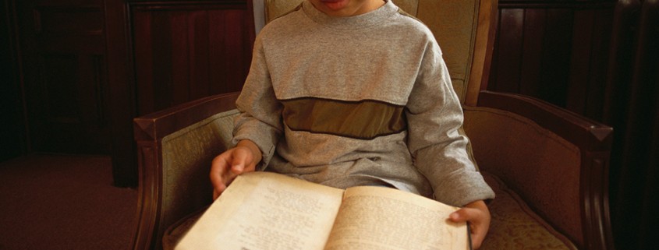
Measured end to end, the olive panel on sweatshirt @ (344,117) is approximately 21.9 centimetres.
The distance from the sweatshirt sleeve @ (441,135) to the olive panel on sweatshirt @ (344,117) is 17.5 centimetres.
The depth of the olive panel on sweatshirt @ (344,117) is 118.2 centimetres.
